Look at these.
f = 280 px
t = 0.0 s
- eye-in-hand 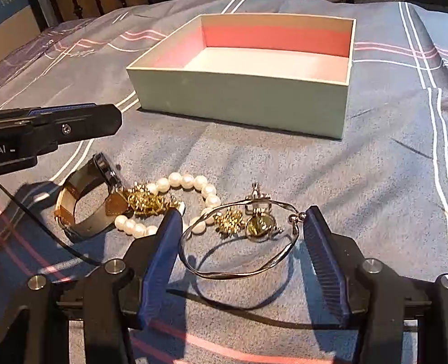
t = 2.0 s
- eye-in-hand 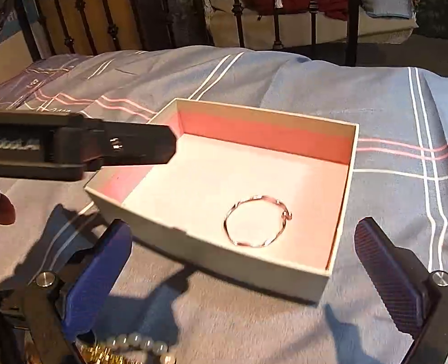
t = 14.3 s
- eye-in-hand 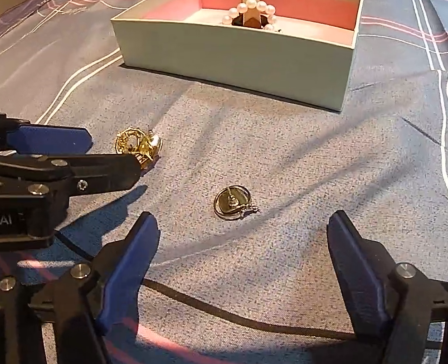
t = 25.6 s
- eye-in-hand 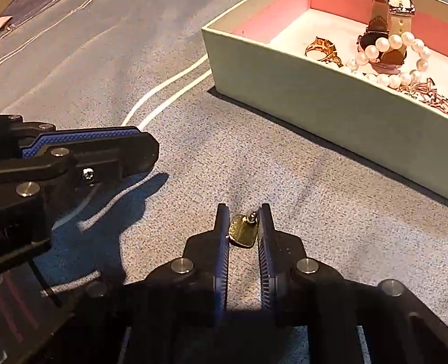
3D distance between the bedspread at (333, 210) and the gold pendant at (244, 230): 0.042m
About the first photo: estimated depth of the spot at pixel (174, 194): 0.190m
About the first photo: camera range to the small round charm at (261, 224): 0.162m
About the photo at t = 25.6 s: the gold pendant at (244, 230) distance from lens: 0.124m
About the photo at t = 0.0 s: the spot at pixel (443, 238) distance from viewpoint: 0.126m
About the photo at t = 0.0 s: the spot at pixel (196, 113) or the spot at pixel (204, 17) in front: the spot at pixel (196, 113)
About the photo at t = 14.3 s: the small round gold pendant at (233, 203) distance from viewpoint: 0.137m
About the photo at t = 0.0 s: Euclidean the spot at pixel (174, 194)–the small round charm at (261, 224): 0.064m
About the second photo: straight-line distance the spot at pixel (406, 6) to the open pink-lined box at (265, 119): 1.310m
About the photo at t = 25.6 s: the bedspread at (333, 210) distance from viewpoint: 0.123m
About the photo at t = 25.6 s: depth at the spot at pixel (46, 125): 0.107m
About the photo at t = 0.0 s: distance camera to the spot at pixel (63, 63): 0.431m
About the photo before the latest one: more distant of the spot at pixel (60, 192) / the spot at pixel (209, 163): the spot at pixel (209, 163)
